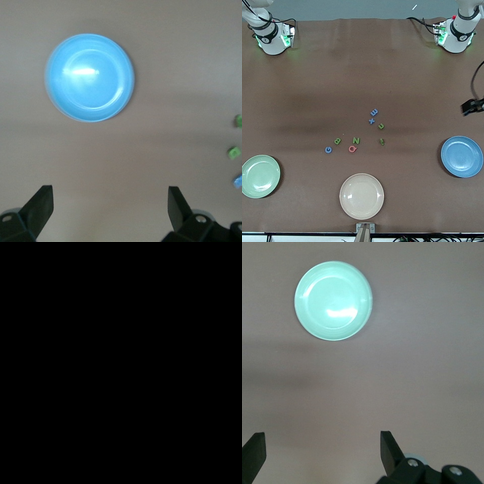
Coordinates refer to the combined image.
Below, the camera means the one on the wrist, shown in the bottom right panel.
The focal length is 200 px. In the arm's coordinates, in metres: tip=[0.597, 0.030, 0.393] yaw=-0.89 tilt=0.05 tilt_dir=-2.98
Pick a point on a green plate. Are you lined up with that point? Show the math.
Green plate: at (334, 300)
Going straight down, the gripper lands at: (334, 362)
Offset right in the image ≈ 0.001 m
Offset up in the image ≈ 0.169 m
Image right, in the arm's axes = (cos(yaw), sin(yaw)) = (cos(-0.89), sin(-0.89)) = (0.629, -0.777)
Image up, in the arm's axes = (-sin(yaw), cos(yaw)) = (0.777, 0.629)
Move = offset right × image right + offset up × image up = 0.001 × (0.629, -0.777) + 0.169 × (0.777, 0.629) = (0.132, 0.106) m
Target = tip + move = (0.597, 0.030) + (0.132, 0.106) = (0.729, 0.136) m
Length of the move = √(0.132² + 0.106²) = 0.169 m
Lined up (within 0.02 m)? 0.169 ≥ 0.02, so no
